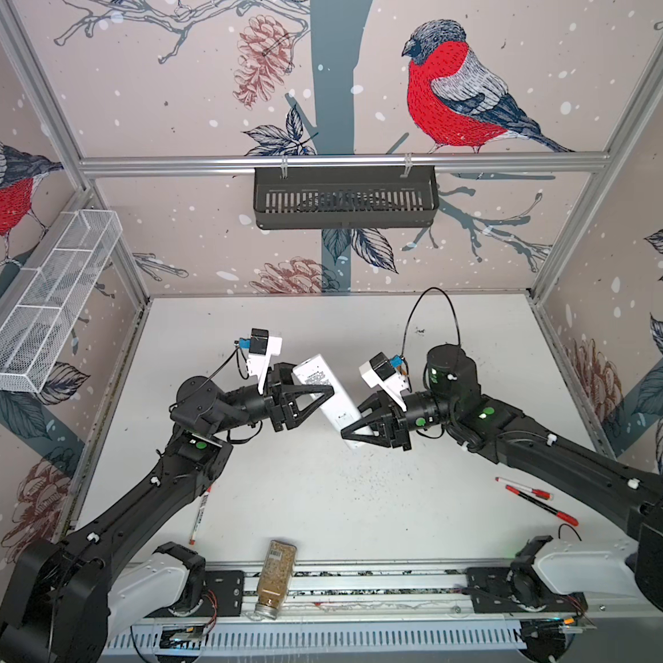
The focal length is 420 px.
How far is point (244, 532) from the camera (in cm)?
82.4
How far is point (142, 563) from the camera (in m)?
0.60
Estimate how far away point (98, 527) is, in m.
0.46
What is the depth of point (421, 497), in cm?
86.6
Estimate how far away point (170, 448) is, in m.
0.60
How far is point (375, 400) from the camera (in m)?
0.68
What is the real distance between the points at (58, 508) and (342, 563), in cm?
61.9
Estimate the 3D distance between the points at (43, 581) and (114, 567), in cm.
7.8
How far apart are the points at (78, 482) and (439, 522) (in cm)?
79.9
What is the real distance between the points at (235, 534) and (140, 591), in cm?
29.4
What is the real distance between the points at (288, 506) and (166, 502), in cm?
37.6
